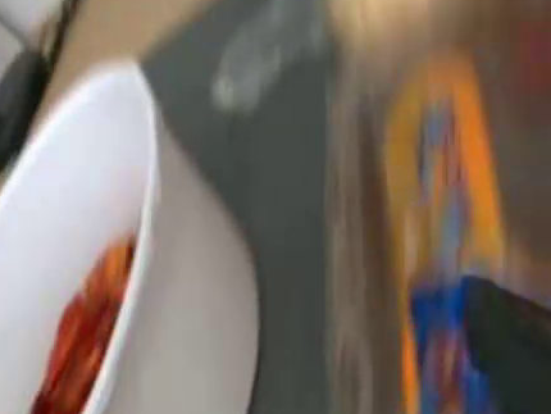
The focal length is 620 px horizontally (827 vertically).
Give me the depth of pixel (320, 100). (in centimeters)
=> 36.6cm.
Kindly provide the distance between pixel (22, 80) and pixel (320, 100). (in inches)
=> 21.1in.
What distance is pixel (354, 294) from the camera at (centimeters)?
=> 28.6cm.
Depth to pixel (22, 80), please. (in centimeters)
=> 76.8cm.
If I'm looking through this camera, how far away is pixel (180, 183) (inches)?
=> 11.1in.
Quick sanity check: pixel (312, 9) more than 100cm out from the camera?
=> No.
